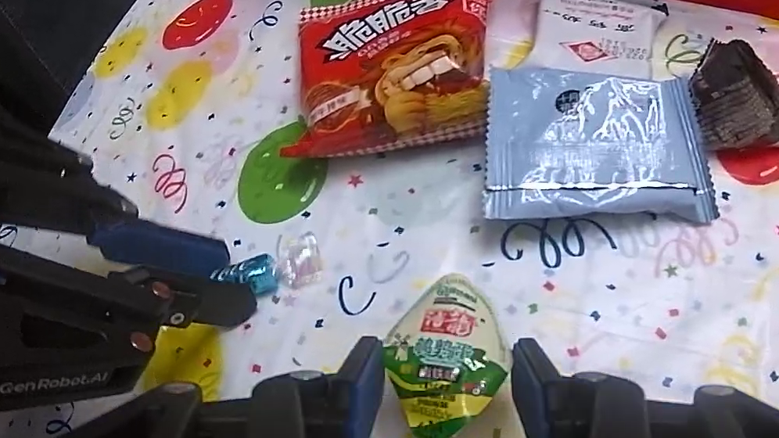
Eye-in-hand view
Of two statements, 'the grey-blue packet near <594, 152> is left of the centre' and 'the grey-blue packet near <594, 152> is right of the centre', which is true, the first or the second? The second.
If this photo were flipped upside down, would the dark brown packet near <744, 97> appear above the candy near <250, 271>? No.
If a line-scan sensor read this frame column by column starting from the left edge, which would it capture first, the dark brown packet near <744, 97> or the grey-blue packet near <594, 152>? The grey-blue packet.
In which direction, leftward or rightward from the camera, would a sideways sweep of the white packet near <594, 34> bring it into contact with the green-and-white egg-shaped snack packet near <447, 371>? Leftward.
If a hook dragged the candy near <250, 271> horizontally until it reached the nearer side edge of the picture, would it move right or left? Left.
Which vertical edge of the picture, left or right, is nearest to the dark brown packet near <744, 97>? Right.
